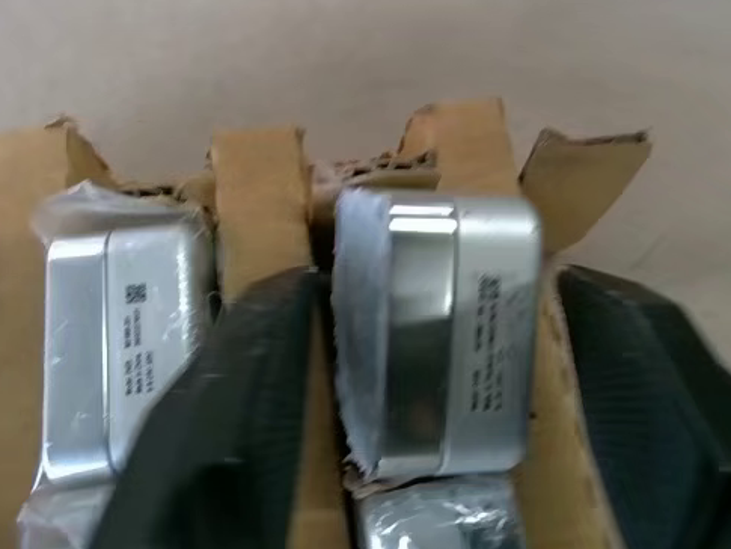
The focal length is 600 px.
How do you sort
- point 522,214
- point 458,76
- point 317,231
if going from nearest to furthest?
point 522,214, point 317,231, point 458,76

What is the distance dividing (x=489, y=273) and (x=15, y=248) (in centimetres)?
8.5

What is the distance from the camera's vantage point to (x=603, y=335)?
86 millimetres

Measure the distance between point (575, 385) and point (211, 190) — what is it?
7.5 cm

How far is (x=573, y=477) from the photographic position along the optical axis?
96mm

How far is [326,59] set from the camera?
171 millimetres

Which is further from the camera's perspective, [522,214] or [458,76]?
[458,76]

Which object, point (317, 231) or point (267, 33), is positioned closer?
point (317, 231)

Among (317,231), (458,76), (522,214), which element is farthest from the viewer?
(458,76)

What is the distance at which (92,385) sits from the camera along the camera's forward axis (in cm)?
9.4

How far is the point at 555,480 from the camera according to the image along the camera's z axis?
0.10 m

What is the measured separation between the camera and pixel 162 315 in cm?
9.6

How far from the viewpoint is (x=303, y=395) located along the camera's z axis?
0.306ft

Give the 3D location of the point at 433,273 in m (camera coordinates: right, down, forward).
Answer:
(0.009, 0.000, 0.081)

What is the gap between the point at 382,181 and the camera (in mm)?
117

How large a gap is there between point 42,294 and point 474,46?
0.13 meters

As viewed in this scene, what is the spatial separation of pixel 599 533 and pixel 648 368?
1.47 inches

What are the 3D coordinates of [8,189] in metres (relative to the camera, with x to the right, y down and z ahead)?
(-0.068, -0.016, 0.113)

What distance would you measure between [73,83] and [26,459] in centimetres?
11.1

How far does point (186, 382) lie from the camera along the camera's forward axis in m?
0.08

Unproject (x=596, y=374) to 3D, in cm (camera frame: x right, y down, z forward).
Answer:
(3.4, 1.5, 8.8)

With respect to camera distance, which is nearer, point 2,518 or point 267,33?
point 2,518

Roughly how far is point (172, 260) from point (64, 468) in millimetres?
35
